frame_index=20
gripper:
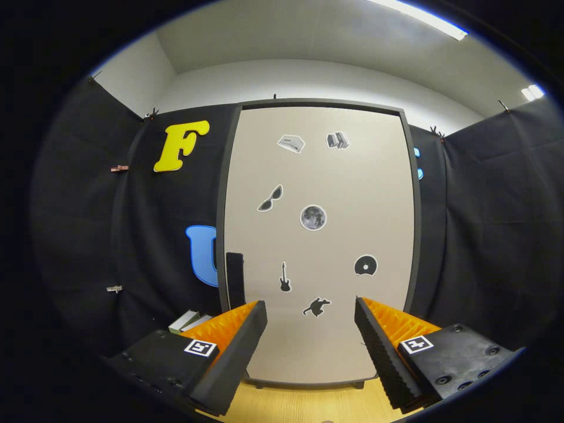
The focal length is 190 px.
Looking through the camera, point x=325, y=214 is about 31.8 centimeters away.
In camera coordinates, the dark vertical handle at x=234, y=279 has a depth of 32.8 centimeters.
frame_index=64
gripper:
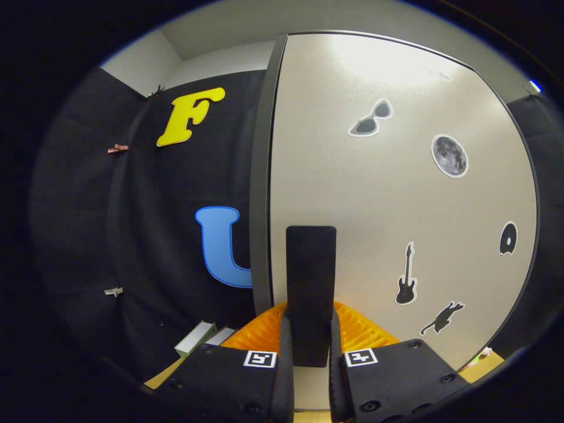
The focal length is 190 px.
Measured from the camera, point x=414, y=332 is 11.5 centimeters away.
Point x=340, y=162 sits 13.9 centimeters from the camera.
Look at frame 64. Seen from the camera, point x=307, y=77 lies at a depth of 14.8 centimeters.
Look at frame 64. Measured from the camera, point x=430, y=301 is 11.4 centimeters away.
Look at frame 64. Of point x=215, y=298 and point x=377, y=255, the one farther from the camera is point x=215, y=298.
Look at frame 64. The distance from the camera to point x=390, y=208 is 13.0 centimeters.
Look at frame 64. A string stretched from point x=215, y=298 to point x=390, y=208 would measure 78.8 centimeters.
